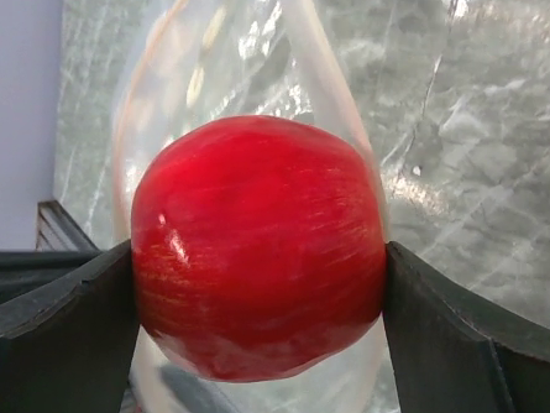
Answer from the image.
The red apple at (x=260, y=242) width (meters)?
Something like 0.066m.

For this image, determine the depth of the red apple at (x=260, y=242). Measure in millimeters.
114mm from the camera.

